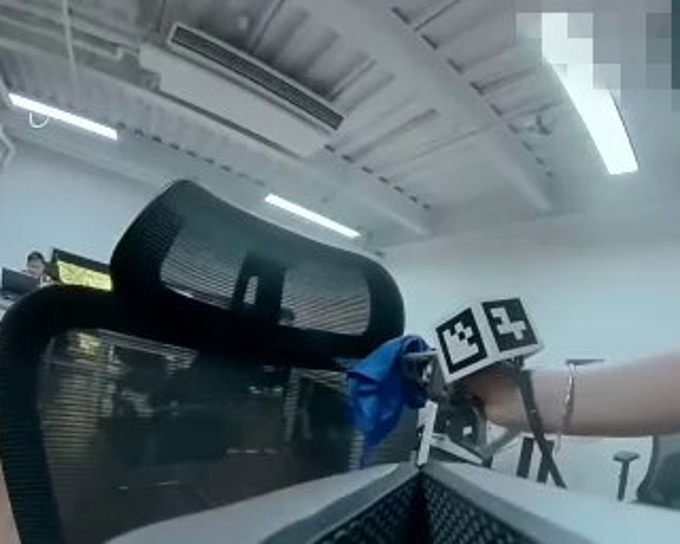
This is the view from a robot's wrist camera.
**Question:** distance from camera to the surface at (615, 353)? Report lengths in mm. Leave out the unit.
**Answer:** 1851

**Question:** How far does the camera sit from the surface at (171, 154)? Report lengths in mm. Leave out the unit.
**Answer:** 3936

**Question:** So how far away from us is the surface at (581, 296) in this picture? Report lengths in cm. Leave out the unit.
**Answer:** 220.0

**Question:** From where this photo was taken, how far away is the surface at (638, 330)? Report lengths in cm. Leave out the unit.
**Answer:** 174.3

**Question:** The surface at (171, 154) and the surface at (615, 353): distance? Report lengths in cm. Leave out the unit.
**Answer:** 517.6

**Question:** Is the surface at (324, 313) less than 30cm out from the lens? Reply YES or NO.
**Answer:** NO

